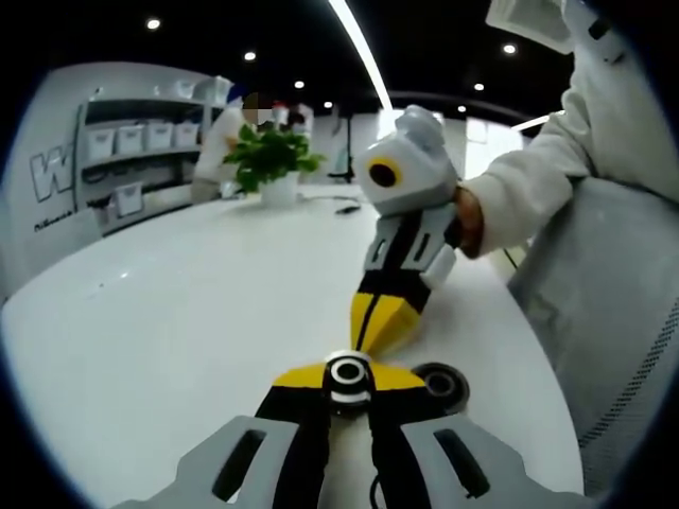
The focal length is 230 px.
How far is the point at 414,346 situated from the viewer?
16.6 cm

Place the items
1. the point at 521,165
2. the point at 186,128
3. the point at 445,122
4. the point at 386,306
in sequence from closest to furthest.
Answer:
the point at 386,306
the point at 521,165
the point at 186,128
the point at 445,122

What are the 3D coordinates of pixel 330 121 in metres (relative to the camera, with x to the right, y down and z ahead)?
(-0.291, -3.006, 4.266)

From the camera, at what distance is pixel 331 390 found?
4.18 inches

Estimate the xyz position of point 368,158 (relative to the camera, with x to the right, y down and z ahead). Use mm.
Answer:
(19, -77, 160)

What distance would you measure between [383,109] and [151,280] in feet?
17.65

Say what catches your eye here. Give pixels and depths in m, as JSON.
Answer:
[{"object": "potted plant", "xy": [271, 159], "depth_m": 0.657}]

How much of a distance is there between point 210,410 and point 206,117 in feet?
8.58

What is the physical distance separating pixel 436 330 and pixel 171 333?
0.803 ft

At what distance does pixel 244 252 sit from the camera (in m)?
0.35

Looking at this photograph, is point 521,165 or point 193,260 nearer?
point 521,165

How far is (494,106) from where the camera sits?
293.0 centimetres

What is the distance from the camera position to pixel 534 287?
21.9 cm

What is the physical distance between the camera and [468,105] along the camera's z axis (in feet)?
11.20

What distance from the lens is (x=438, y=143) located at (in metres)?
0.15

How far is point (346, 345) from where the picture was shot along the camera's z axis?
0.17 m

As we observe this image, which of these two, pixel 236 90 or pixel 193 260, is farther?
pixel 236 90

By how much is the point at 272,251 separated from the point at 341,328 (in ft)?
0.70
